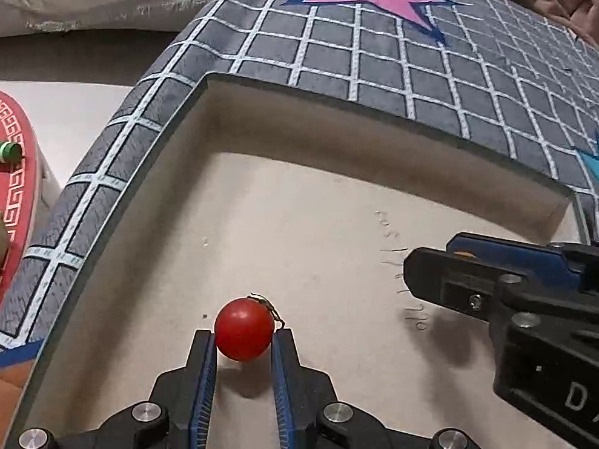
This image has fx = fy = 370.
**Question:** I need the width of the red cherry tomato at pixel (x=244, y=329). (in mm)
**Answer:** Roughly 24 mm.

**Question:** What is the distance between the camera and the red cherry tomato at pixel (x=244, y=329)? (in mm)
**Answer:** Roughly 118 mm.

